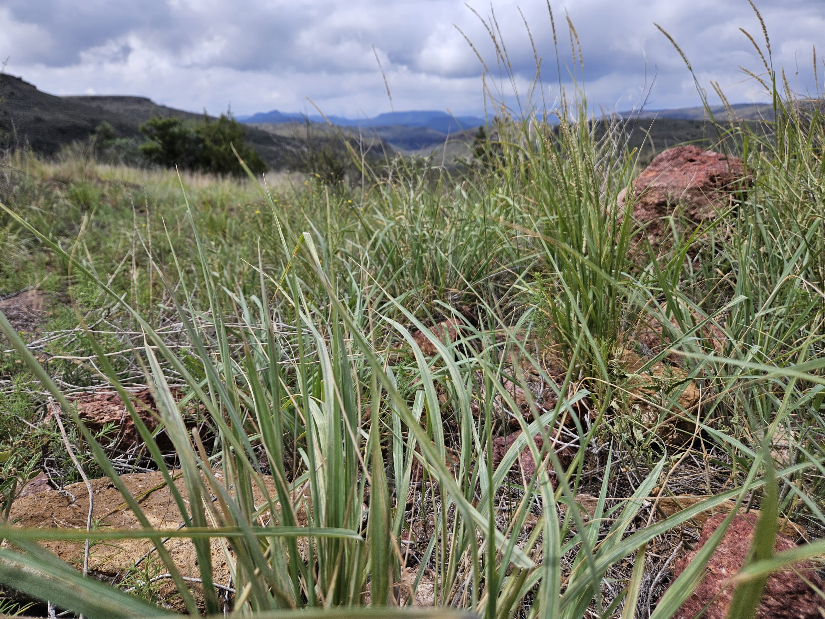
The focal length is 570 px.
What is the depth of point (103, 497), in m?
0.635
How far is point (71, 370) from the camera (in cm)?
89.7
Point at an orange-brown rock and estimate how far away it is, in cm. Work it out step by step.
Pixel: (125, 518)
Opposite edges: (12, 508), (304, 523)
Size in the image = sqrt((304 - 12)^2 + (523 - 508)^2) = 292 px
True size ≈ 30.5 cm
Distance from the camera = focal length * true size / size in the image = 570 * 30.5 / 292 = 59.5 cm
